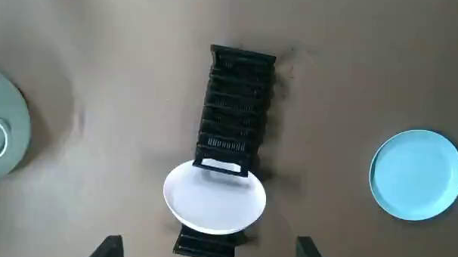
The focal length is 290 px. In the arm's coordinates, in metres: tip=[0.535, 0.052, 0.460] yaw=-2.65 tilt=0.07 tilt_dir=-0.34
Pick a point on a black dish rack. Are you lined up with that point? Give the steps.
Black dish rack: at (238, 104)
Going straight down, the gripper lands at: (234, 150)
Offset right in the picture ≈ 0.008 m
Offset up in the picture ≈ 0.090 m
Picture right, in the arm's axes = (cos(yaw), sin(yaw)) = (cos(-2.65), sin(-2.65)) = (-0.882, -0.472)
Picture up, in the arm's axes = (-sin(yaw), cos(yaw)) = (0.472, -0.882)
Move = offset right × picture right + offset up × picture up = 0.008 × (-0.882, -0.472) + 0.090 × (0.472, -0.882) = (0.035, -0.083) m
Target = tip + move = (0.535, 0.052) + (0.035, -0.083) = (0.570, -0.031) m
Length of the move = √(0.035² + (-0.083)²) = 0.090 m
Lined up (within 0.02 m)? 0.090 ≥ 0.02, so no
